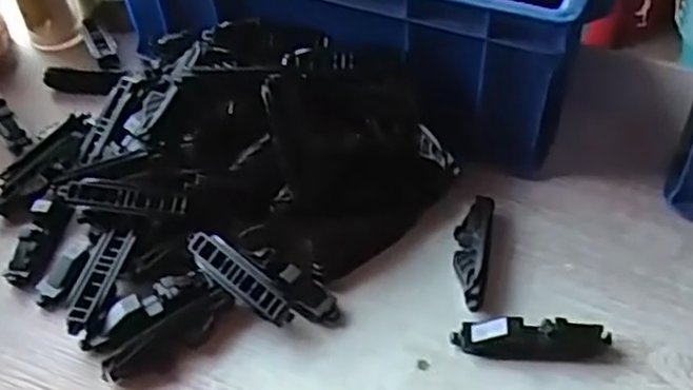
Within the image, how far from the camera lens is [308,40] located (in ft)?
1.552

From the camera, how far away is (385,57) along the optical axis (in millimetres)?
455

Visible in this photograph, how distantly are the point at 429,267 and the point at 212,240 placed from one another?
13.0 centimetres

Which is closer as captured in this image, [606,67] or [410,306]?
[410,306]

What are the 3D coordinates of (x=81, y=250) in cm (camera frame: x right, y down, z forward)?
(-15.9, 3.3, 44.3)

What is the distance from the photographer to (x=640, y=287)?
0.430 metres

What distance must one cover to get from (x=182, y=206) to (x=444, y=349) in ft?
0.579

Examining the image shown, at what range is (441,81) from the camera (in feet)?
1.475

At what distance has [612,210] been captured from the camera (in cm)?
46.6

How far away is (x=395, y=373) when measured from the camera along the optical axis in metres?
0.396

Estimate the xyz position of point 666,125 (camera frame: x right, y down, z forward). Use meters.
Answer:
(0.220, -0.047, 0.507)

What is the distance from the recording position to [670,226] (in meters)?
0.452

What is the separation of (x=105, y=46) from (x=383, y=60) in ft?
0.793

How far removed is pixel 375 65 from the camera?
45.6 centimetres

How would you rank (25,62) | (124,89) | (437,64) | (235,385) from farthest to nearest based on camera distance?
(25,62)
(124,89)
(437,64)
(235,385)

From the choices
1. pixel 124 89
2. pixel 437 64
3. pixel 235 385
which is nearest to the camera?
pixel 235 385

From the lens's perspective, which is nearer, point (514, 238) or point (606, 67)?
point (514, 238)

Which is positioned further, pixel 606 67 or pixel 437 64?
pixel 606 67

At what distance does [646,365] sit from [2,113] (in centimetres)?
45.4

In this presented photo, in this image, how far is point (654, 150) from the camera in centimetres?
49.5

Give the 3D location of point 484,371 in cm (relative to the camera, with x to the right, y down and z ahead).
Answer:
(7.4, 9.4, 39.3)

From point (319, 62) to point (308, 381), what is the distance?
19.3 cm

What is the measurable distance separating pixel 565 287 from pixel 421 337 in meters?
0.092
